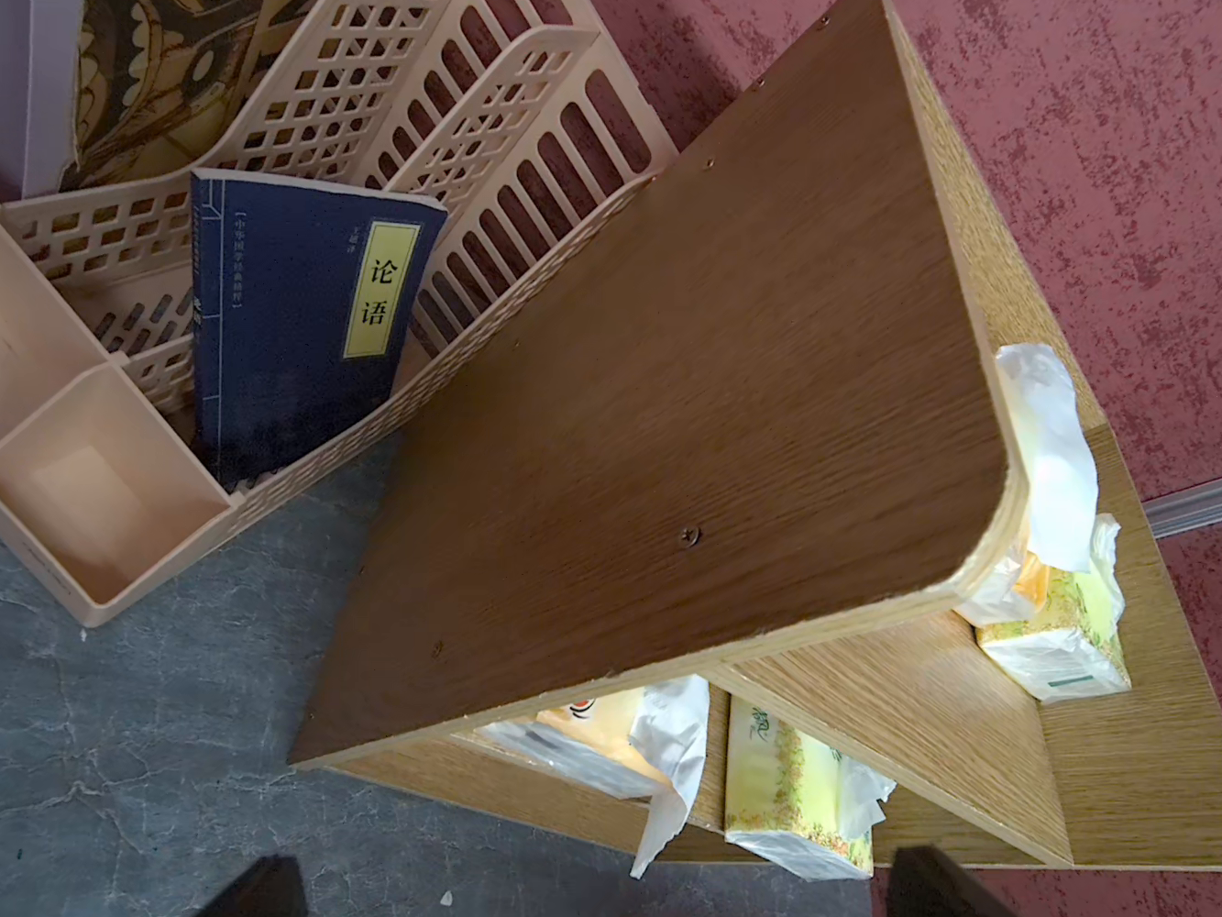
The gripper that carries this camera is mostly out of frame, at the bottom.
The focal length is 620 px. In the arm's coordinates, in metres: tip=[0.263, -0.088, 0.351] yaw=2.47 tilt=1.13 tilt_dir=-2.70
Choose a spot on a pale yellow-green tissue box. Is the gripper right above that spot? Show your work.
Pale yellow-green tissue box: at (1060, 653)
Where the gripper would land: (144, 877)
Error right in the image ~ 0.306 m
Error up in the image ~ 0.092 m
Image right, in the arm's axes = (cos(yaw), sin(yaw)) = (cos(2.47), sin(2.47)) = (-0.783, 0.622)
Image up, in the arm's axes = (-sin(yaw), cos(yaw)) = (-0.622, -0.783)
Move = error right * image right + error up * image up = 0.306 * (-0.783, 0.622) + 0.092 * (-0.622, -0.783) = (-0.297, 0.118) m
Target = tip + move = (0.263, -0.088) + (-0.297, 0.118) = (-0.034, 0.030) m
Length of the move = sqrt((-0.297)**2 + 0.118**2) = 0.320 m
Lined up (within 0.02 m)? 0.320 >= 0.02, so no
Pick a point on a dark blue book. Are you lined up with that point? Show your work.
Dark blue book: at (308, 251)
Where the gripper would land: (144, 877)
Error right in the image ~ -0.030 m, after correcting for the viewing angle (in raw pixels, the point is right of the landing spot)
Error up in the image ~ 0.280 m
Image right, in the arm's axes = (cos(yaw), sin(yaw)) = (cos(2.47), sin(2.47)) = (-0.783, 0.622)
Image up, in the arm's axes = (-sin(yaw), cos(yaw)) = (-0.622, -0.783)
Move = error right * image right + error up * image up = -0.030 * (-0.783, 0.622) + 0.280 * (-0.622, -0.783) = (-0.151, -0.238) m
Target = tip + move = (0.263, -0.088) + (-0.151, -0.238) = (0.112, -0.326) m
Length of the move = sqrt((-0.151)**2 + (-0.238)**2) = 0.282 m
Lined up (within 0.02 m)? 0.282 >= 0.02, so no
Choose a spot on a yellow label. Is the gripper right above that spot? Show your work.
Yellow label: at (394, 236)
Where the gripper would land: (144, 877)
Error right in the image ~ 0.008 m
Error up in the image ~ 0.309 m
Image right, in the arm's axes = (cos(yaw), sin(yaw)) = (cos(2.47), sin(2.47)) = (-0.783, 0.622)
Image up, in the arm's axes = (-sin(yaw), cos(yaw)) = (-0.622, -0.783)
Move = error right * image right + error up * image up = 0.008 * (-0.783, 0.622) + 0.309 * (-0.622, -0.783) = (-0.198, -0.237) m
Target = tip + move = (0.263, -0.088) + (-0.198, -0.237) = (0.065, -0.325) m
Length of the move = sqrt((-0.198)**2 + (-0.237)**2) = 0.309 m
Lined up (within 0.02 m)? 0.309 >= 0.02, so no
